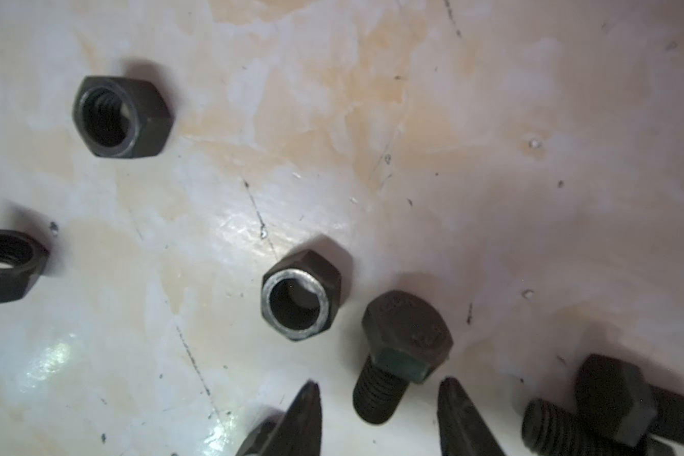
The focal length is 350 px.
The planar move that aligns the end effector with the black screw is 1 centimetre right and 2 centimetres up.
